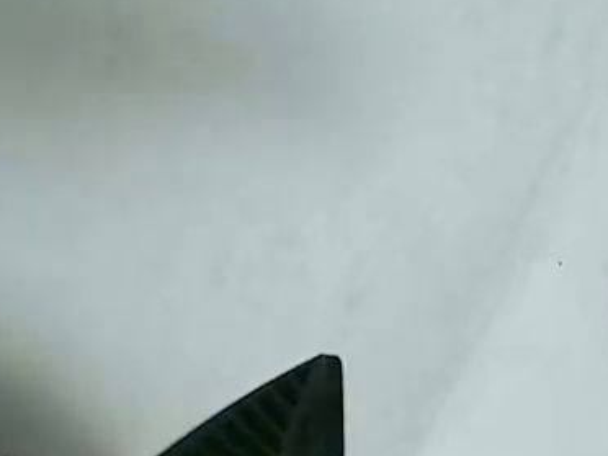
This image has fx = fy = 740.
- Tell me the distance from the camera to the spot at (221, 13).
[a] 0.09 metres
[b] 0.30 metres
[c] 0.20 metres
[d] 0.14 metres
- [c] 0.20 metres
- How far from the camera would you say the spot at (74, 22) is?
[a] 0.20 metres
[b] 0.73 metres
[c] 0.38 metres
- [a] 0.20 metres
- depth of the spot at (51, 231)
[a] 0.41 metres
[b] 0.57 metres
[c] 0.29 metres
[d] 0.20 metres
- [d] 0.20 metres
